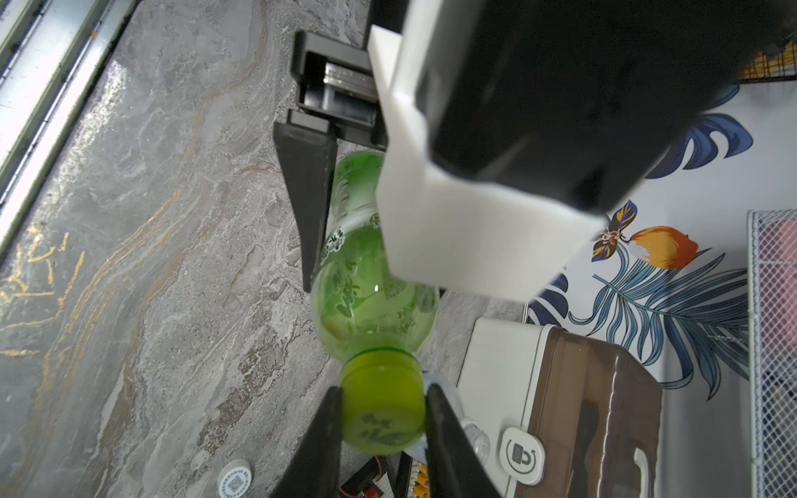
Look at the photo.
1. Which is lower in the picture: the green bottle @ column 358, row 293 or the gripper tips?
the gripper tips
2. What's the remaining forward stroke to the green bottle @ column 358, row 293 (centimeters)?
1.9 cm
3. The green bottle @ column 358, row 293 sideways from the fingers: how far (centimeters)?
left: 1.1 cm
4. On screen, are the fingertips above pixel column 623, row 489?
yes
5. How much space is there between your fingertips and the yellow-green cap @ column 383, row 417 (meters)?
0.011 m
